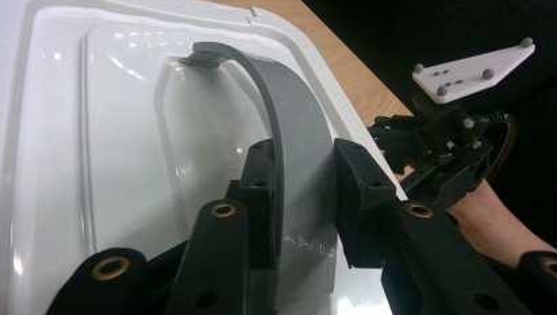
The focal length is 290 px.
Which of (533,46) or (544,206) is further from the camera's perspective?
(544,206)

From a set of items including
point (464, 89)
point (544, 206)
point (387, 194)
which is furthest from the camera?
point (544, 206)

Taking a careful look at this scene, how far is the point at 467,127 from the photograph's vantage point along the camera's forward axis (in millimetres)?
206

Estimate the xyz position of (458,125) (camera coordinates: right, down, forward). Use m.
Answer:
(0.129, -0.023, 0.210)

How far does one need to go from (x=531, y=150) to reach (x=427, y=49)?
0.47m

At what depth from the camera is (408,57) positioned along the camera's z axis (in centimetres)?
109.1

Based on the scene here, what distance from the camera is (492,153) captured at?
24.3 centimetres

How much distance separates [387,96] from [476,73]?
28.0 centimetres

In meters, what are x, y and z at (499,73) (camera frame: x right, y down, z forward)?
(0.152, -0.058, 0.200)

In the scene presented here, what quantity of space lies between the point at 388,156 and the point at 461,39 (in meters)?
0.94

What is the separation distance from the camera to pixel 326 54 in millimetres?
479

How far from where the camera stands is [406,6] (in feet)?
3.40

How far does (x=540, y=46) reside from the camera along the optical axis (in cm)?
84.7

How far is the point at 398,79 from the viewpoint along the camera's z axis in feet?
3.75

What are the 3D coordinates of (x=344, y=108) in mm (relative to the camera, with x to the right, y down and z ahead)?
(47, -35, 210)

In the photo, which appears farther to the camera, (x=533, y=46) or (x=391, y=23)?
(x=391, y=23)

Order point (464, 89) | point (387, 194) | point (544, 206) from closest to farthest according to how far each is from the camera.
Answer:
point (387, 194), point (464, 89), point (544, 206)

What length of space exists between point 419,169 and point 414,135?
0.04m

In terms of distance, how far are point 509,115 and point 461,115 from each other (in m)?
0.03

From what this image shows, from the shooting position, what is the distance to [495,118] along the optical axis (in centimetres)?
20.5

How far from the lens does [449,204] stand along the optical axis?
220 millimetres

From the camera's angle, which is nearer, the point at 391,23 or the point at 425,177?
the point at 425,177
